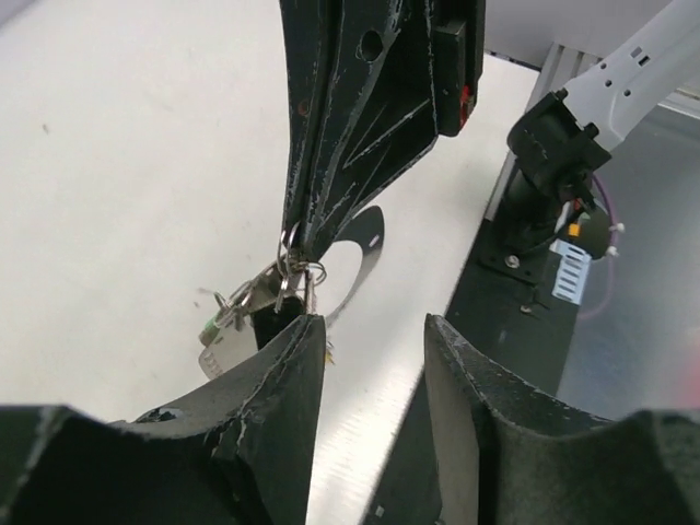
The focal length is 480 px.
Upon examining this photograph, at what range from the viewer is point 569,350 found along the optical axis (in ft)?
1.54

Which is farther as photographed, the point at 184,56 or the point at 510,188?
the point at 184,56

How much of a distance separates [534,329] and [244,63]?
19.93 inches

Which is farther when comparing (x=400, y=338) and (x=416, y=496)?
(x=400, y=338)

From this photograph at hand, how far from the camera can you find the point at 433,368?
122mm

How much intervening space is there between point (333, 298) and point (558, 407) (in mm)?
423

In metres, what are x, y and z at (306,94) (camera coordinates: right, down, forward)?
(-0.015, -0.060, 0.172)

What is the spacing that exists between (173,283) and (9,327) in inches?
6.24

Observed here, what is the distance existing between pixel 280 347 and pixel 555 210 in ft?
1.51

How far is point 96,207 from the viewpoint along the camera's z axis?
1.788 ft

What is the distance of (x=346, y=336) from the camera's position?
18.78 inches

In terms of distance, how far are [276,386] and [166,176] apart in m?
0.53

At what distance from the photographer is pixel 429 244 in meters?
0.53

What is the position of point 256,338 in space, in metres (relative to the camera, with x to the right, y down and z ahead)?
(-0.039, 0.032, 0.200)

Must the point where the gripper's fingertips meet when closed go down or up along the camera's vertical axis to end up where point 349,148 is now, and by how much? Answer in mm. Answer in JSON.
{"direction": "up", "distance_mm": 64}

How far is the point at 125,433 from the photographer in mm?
42

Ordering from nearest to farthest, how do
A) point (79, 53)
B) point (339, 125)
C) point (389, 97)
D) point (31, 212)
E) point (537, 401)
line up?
1. point (537, 401)
2. point (339, 125)
3. point (389, 97)
4. point (31, 212)
5. point (79, 53)

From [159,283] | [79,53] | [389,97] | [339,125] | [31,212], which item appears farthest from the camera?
[79,53]

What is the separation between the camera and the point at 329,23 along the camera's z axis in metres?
0.16

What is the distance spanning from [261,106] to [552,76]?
39.4 cm

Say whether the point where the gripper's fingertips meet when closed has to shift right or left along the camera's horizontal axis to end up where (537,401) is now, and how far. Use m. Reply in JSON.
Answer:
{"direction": "right", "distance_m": 0.024}

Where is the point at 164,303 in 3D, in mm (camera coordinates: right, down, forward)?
(-188, 42, 493)

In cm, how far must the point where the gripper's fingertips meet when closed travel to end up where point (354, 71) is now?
8.5

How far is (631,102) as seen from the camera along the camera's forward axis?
386 mm

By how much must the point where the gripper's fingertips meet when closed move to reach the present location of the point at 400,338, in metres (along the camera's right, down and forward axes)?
(0.044, 0.057, 0.328)

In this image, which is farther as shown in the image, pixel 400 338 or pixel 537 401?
pixel 400 338

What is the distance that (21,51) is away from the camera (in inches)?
25.76
